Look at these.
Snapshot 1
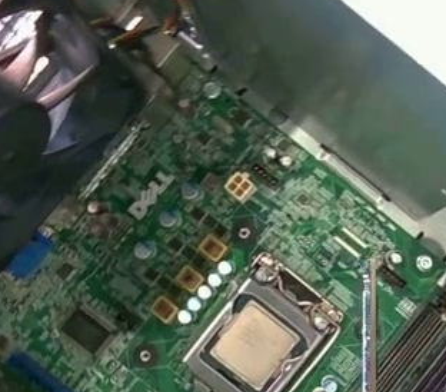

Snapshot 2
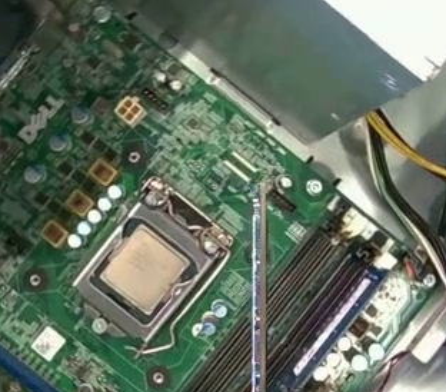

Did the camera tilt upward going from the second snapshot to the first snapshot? yes
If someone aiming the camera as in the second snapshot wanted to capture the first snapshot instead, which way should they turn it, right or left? left
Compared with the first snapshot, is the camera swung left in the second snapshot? no
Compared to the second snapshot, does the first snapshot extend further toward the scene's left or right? left
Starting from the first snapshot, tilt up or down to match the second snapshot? down
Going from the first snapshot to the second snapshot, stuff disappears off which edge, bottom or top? top
